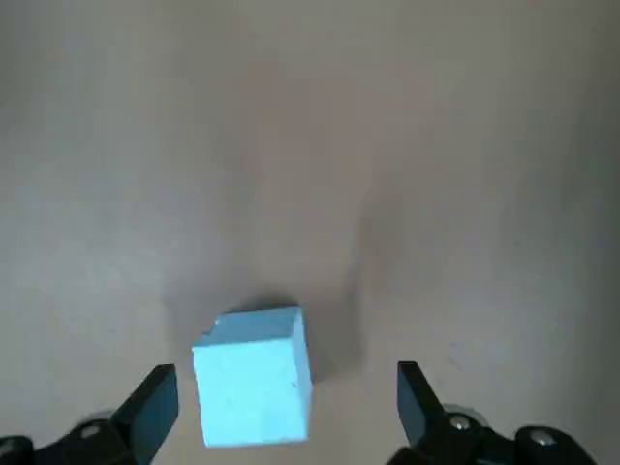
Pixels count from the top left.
Input: Would the hand remain short of the blue block following a 35 mm forward move along its axis? (yes/no)
Output: yes
Input: For alignment with the blue block, would you move the gripper left or right?
Output: left
